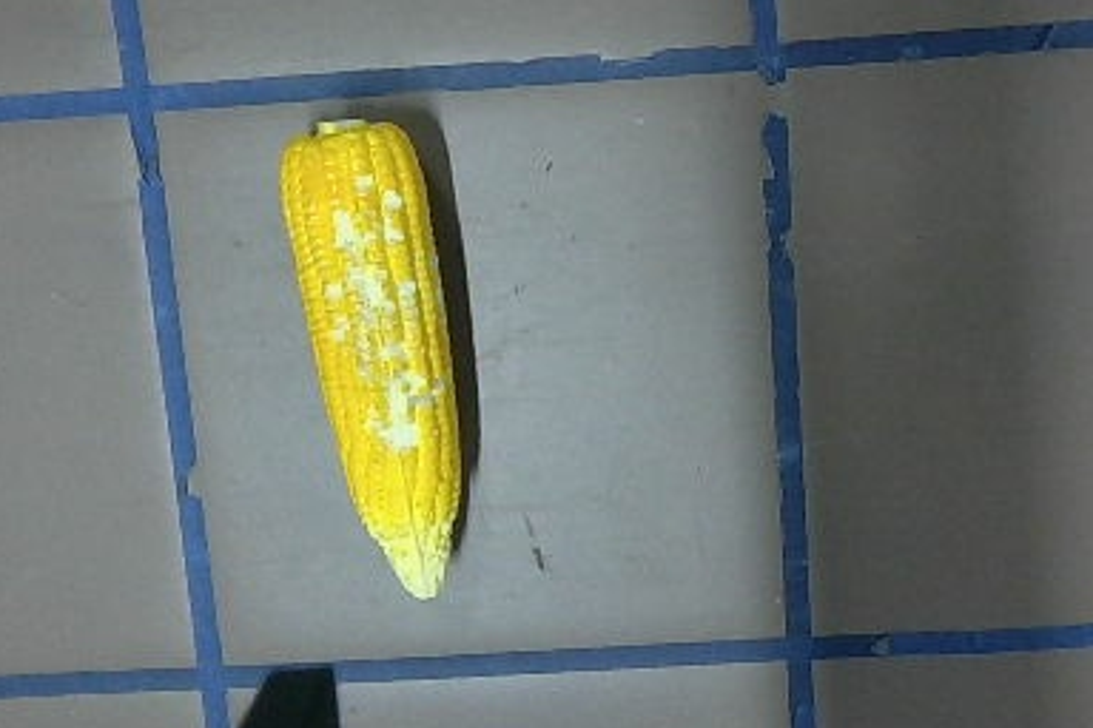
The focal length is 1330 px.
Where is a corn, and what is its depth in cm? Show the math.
Pixel: (351, 186)
Endpoints: (339, 123), (433, 594)
Apparent size = sqrt((433 - 339)**2 + (594 - 123)**2) = 480 px
Actual size ~ 18.1 cm
Distance = focal length * actual size / apparent size = 1330 * 18.1 / 480 = 50.2 cm
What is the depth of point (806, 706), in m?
0.541
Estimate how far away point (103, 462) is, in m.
0.528
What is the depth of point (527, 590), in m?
0.533
